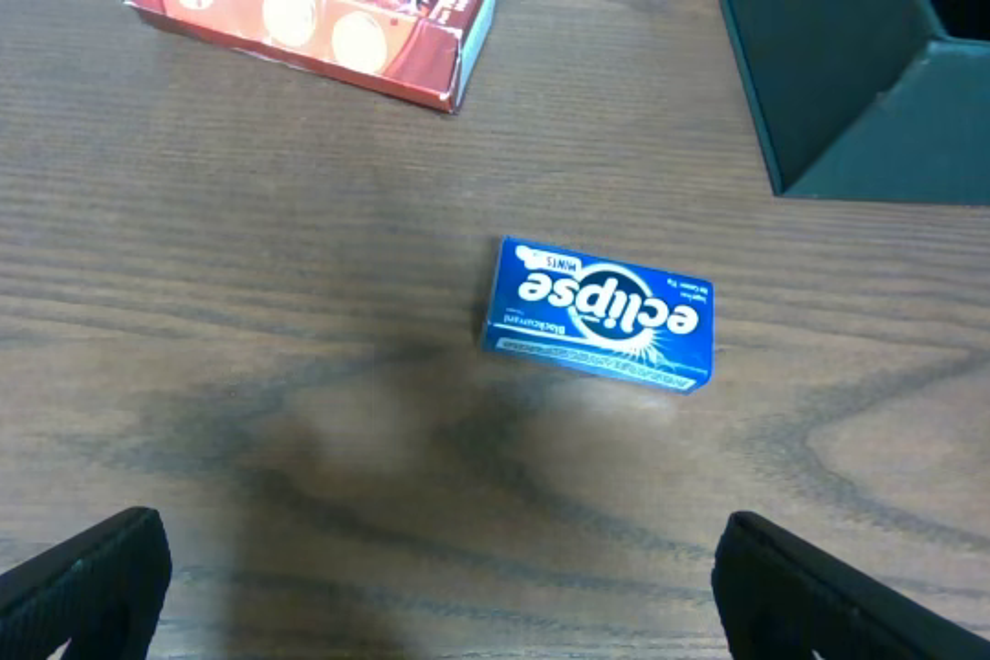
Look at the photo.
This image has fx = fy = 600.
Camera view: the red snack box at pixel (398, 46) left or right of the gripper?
Left for the red snack box at pixel (398, 46).
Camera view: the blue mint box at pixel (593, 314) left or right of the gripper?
Right for the blue mint box at pixel (593, 314).
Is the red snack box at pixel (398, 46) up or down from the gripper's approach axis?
The gripper should go up.
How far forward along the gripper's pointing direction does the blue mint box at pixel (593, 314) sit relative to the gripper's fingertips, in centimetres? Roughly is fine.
Approx. 11 centimetres.
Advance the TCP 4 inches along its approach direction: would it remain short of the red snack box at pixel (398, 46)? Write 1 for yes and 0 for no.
1
